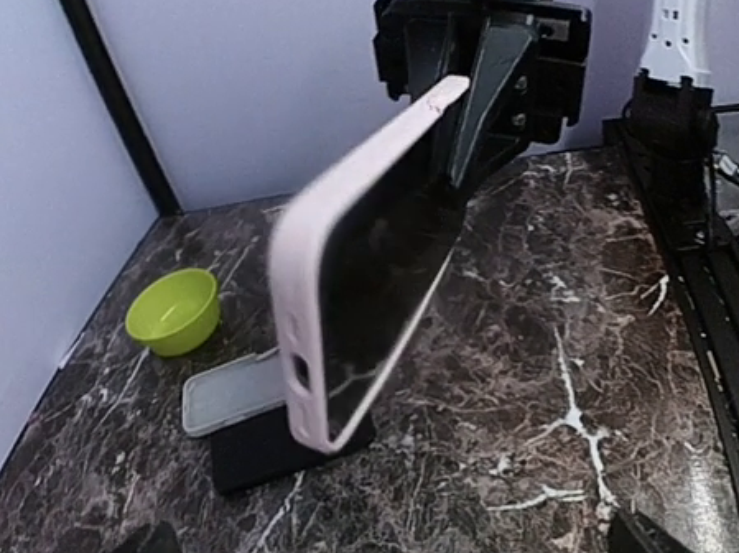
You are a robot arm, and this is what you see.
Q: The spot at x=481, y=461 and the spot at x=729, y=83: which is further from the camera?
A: The spot at x=729, y=83 is more distant.
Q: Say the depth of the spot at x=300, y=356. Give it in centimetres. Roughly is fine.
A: 13 centimetres, roughly.
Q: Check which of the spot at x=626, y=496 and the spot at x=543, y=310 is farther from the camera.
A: The spot at x=543, y=310 is more distant.
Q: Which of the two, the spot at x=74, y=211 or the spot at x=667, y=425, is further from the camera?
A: That would be the spot at x=74, y=211.
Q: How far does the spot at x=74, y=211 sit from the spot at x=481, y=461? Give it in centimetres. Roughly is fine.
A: That's roughly 65 centimetres.
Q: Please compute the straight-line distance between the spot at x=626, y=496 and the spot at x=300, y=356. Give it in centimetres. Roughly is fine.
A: Just about 32 centimetres.
